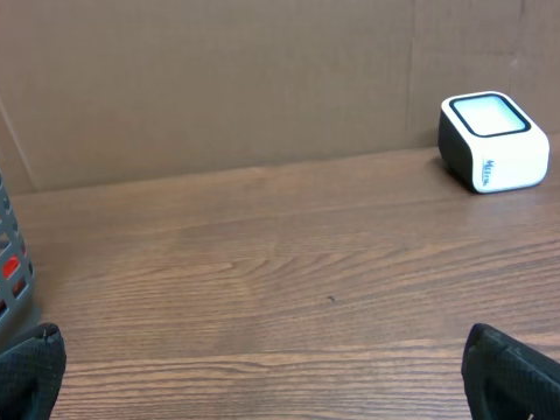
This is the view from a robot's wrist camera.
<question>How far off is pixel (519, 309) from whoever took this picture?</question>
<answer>Pixel (519, 309) sits about 31.5 cm away.</answer>
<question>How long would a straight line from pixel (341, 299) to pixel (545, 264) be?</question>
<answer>Around 19.0 cm.</answer>
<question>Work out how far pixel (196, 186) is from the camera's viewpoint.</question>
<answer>The depth is 59.5 cm.</answer>
